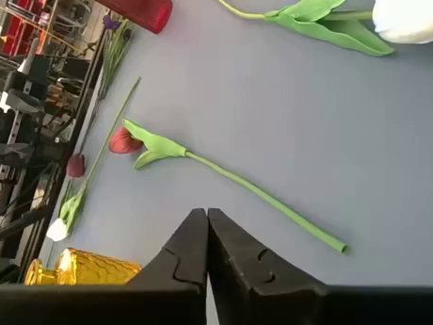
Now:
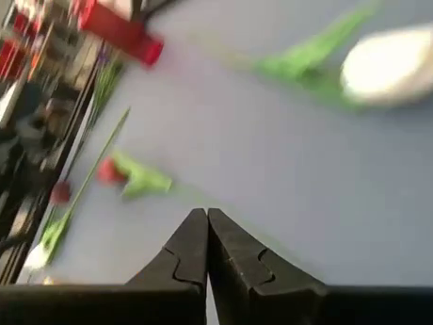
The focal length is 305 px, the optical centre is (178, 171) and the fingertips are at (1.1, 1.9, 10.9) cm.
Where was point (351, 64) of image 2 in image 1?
[379, 7]
